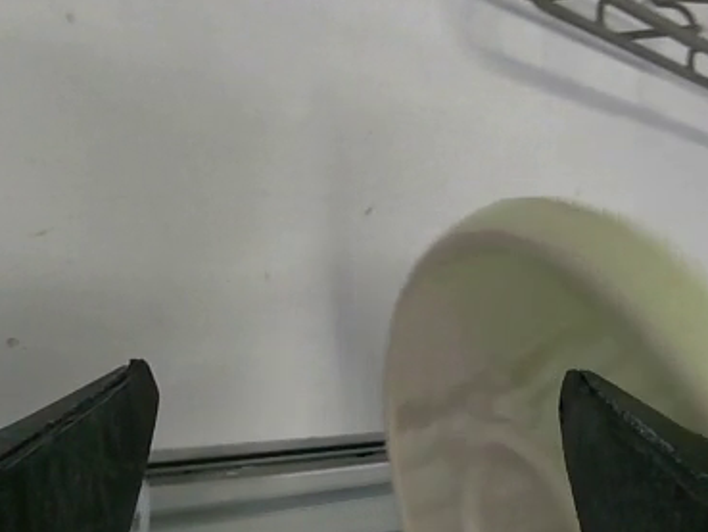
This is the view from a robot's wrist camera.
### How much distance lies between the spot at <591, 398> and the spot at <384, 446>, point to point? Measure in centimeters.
26.4 cm

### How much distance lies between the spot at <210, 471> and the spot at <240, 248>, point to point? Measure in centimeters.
9.9 cm

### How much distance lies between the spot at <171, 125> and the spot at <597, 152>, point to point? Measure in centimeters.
25.4 cm

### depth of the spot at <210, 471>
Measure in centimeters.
32.8 cm

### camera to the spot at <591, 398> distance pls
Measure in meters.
0.127 m

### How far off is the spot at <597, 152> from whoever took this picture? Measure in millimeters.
436 mm

